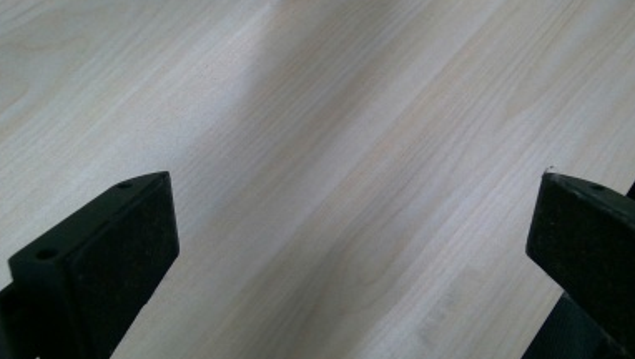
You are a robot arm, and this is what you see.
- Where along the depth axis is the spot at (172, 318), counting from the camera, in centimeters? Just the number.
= 14.0
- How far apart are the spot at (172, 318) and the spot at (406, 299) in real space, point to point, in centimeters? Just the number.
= 9.4
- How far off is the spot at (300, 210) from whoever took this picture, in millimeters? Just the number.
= 154
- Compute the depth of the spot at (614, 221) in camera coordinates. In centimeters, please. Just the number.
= 6.8
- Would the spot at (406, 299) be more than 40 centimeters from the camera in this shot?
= no
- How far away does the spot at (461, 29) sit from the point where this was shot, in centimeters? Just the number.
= 18.1
